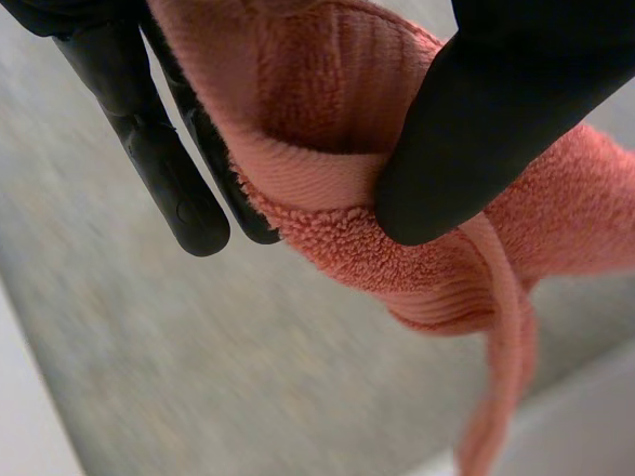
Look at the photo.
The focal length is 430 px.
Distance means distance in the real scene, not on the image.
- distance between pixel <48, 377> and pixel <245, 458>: 258 millimeters
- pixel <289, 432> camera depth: 533 millimeters
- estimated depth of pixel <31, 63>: 547 millimeters
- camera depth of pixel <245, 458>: 522 millimeters
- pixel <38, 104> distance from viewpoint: 542 millimeters
